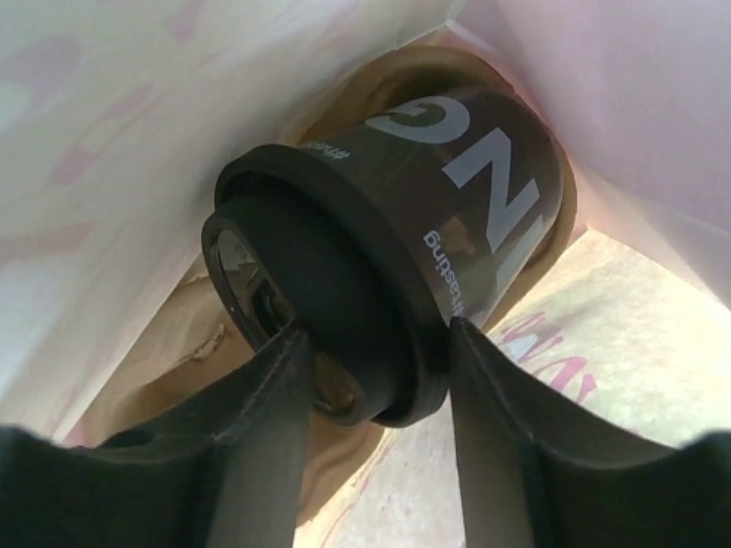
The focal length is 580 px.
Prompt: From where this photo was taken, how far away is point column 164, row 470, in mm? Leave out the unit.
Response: 54

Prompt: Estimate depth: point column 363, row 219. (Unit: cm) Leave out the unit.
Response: 14.2

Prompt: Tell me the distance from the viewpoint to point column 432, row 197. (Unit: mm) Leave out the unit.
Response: 156

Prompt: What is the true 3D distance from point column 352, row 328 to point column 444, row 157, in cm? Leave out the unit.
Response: 5.9

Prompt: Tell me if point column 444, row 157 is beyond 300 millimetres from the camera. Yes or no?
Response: no

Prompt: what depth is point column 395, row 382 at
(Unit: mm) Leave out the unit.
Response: 149

